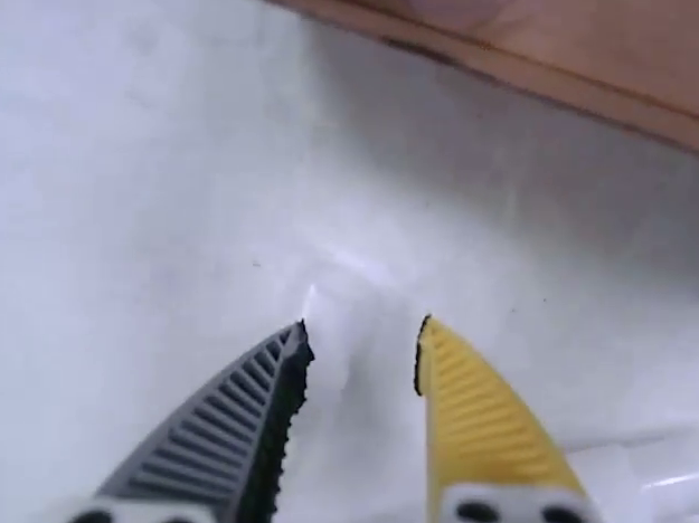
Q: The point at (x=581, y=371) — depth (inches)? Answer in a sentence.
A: The estimated depth of the point at (x=581, y=371) from the camera is 5.4 in.
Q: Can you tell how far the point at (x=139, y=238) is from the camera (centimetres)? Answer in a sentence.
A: The range from the camera to the point at (x=139, y=238) is 15.4 cm.
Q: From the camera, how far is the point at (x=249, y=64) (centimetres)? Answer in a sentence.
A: The distance from the camera to the point at (x=249, y=64) is 12.8 cm.
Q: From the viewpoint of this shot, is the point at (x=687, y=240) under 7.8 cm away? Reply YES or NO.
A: NO
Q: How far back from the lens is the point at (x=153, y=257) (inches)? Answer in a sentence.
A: In camera coordinates, the point at (x=153, y=257) has a depth of 6.1 in.
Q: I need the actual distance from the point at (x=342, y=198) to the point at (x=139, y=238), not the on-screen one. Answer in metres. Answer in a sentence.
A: From the point at (x=342, y=198) to the point at (x=139, y=238) it is 0.065 m.
